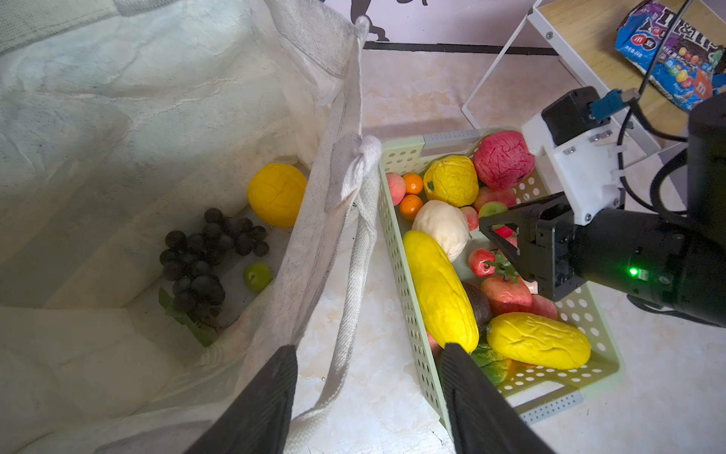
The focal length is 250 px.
- To aim at the pale-green basket near (409,155), where should the TCP go, across and up or down?
- 5.9 cm right, 0.7 cm up.
- Horizontally speaking, is the long yellow fruit near (447,313) right of the tool tip?
- Yes.
- Estimate the left/right move needed to align the gripper with the dark purple fruit near (175,240).
- 19.9 cm left.
- Relative to the hand, does the green fruit near (258,273) fall on the left or right?
- Left.
